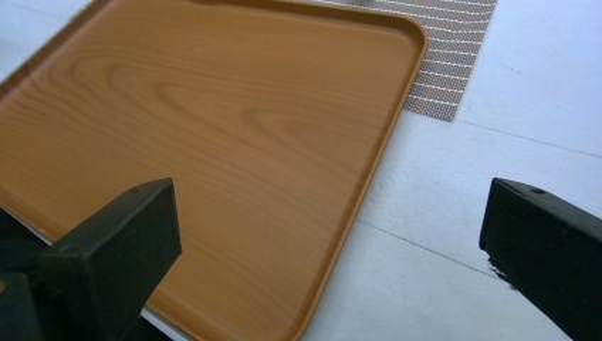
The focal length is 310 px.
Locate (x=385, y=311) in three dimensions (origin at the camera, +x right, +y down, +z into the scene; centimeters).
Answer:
(4.4, 7.4, 16.0)

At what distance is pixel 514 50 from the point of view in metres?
0.226

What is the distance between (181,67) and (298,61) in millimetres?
112

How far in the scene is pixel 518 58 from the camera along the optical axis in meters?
0.222

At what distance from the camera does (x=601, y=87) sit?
0.199 m

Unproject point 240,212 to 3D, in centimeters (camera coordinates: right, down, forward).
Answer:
(-3.9, 2.7, 20.0)

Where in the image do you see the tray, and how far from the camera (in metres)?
(198, 128), 0.243 metres

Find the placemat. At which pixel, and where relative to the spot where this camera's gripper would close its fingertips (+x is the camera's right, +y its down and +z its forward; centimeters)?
(455,49), offset (11.1, -10.0, 12.5)

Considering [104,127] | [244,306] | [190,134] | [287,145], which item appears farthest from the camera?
[104,127]

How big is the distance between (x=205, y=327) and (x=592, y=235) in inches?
6.68

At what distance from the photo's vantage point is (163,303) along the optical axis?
0.178 meters

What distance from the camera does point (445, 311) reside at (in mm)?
155

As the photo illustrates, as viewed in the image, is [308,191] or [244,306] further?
[308,191]

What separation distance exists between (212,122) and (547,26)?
265mm

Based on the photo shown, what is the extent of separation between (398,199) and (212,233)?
4.65 inches

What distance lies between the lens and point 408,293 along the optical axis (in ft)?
0.533

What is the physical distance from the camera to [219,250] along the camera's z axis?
19.0 centimetres

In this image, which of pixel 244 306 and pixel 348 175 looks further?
pixel 348 175

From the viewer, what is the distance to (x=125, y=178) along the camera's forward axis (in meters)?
0.232
